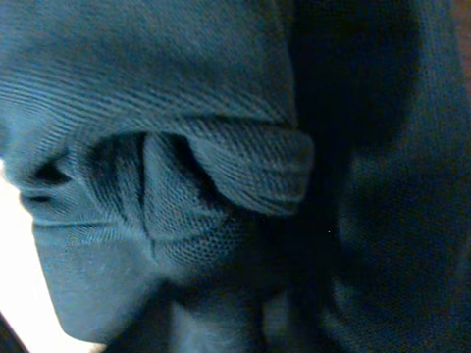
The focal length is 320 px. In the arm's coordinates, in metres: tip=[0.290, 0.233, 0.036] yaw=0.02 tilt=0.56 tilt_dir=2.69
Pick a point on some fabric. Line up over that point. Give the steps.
Fabric: at (232, 137)
Going straight down, the gripper lands at: (218, 291)
Gap right in the picture ≈ 0.006 m
Gap up in the picture ≈ 0.047 m
Picture right, in the arm's axes = (cos(yaw), sin(yaw)) = (cos(0.02), sin(0.02)) = (1.000, 0.020)
Picture up, in the arm's axes = (-sin(yaw), cos(yaw)) = (-0.020, 1.000)
Move = gap right * picture right + gap up * picture up = 0.006 * (1.000, 0.020) + 0.047 * (-0.020, 1.000) = (0.005, 0.047) m
Target = tip + move = (0.290, 0.233) + (0.005, 0.047) = (0.295, 0.280) m
Length of the move = sqrt(0.005^2 + 0.047^2) = 0.047 m
Lined up already (within 0.02 m)? 0.047 >= 0.02, so no
